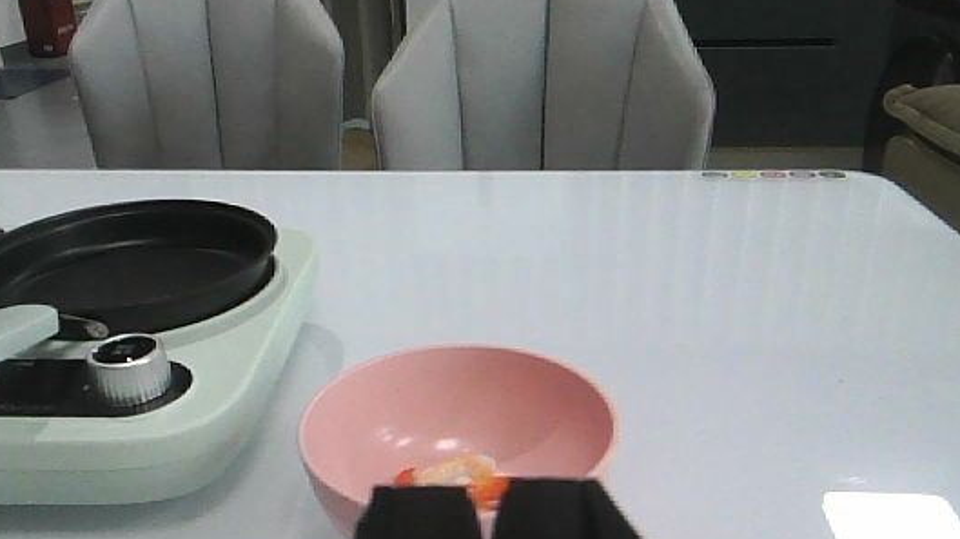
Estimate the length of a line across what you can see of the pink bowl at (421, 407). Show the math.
Actual size ≈ 13.2 cm
Edge pixels: (303, 460), (600, 391)
Size in the image = sqrt((600 - 303)^2 + (460 - 391)^2) = 305 px
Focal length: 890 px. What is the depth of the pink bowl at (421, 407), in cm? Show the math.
Distance from the camera = focal length * actual size / size in the image = 890 * 13.2 / 305 = 38.5 cm
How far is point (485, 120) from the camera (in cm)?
133.6
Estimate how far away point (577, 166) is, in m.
1.336
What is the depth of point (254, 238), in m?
0.538
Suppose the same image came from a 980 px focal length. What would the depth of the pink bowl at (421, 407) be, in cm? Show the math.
Distance from the camera = focal length * actual size / size in the image = 980 * 13.2 / 305 = 42.4 cm
